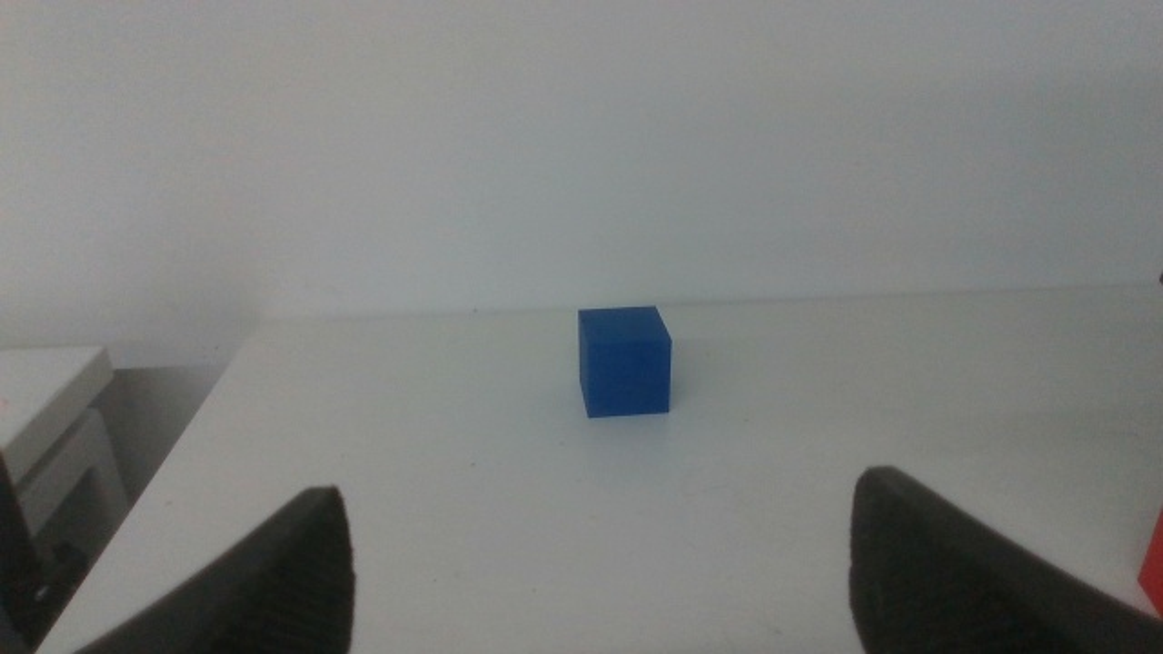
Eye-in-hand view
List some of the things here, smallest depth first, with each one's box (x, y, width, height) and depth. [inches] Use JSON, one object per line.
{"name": "white side table", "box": [40, 285, 1123, 369], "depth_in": 16.7}
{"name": "blue cube", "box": [578, 307, 94, 111], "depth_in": 19.1}
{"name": "white side table", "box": [0, 347, 127, 194], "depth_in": 21.4}

